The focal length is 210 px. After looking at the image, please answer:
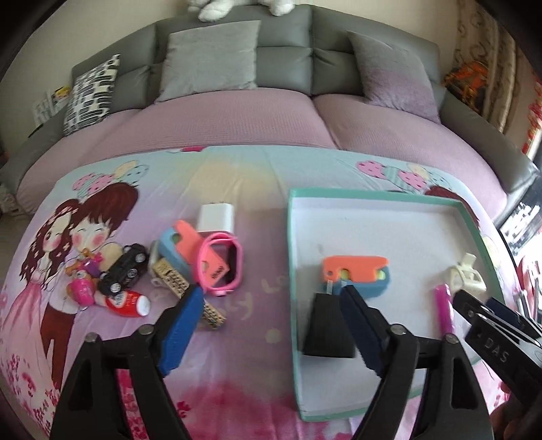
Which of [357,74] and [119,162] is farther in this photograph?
[357,74]

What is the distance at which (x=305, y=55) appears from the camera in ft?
2.181

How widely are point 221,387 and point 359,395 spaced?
0.398ft

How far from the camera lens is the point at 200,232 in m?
0.210

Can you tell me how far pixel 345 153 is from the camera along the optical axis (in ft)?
1.171

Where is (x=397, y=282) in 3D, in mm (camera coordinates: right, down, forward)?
(139, 53, 192)

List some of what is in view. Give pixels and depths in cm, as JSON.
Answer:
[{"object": "white charger", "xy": [217, 217], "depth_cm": 22.3}, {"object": "black toy car", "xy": [125, 271], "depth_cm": 17.6}, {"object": "teal-rimmed white tray", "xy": [373, 195], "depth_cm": 23.9}, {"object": "black charger", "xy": [322, 325], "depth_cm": 14.3}, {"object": "orange-and-blue toy", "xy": [356, 271], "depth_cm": 18.0}, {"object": "patterned bar", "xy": [173, 278], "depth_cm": 16.8}]

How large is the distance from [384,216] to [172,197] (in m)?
0.293

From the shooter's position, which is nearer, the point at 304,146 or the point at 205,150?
the point at 205,150

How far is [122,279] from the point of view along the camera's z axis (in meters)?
0.170

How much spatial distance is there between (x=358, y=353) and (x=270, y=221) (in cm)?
17.5

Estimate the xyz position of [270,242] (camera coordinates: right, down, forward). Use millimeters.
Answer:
(0, 11, 231)

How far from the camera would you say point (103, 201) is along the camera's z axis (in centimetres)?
26.8

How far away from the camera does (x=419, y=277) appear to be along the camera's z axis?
19.3cm

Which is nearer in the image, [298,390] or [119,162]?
[298,390]

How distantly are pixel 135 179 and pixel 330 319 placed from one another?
0.361 metres

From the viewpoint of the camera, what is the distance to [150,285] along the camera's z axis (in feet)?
0.647

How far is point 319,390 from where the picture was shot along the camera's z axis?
13.6 cm
